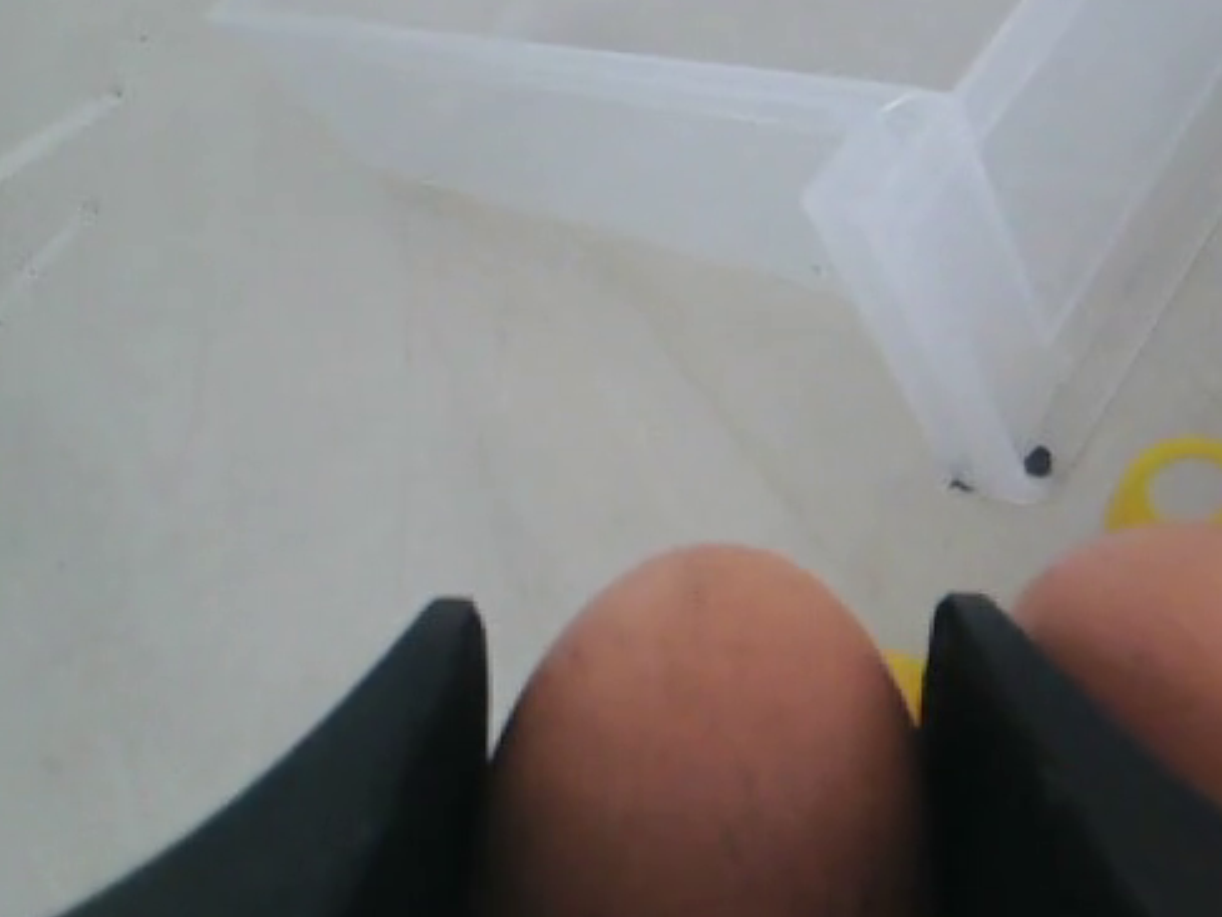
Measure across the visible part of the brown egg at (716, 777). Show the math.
Physical size: about 3.7 cm
Edge pixels: (492, 777), (920, 777)
Size in pixels = 920 - 492 = 428 px
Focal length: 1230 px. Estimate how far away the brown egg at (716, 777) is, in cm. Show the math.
Depth = focal length * physical size / size in pixels = 1230 * 3.7 / 428 = 10.6 cm
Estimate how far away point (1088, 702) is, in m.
0.094
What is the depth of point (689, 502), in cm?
24.2
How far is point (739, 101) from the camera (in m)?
0.203
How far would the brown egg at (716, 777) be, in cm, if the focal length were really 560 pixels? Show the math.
Depth = focal length * physical size / size in pixels = 560 * 3.7 / 428 = 4.8 cm
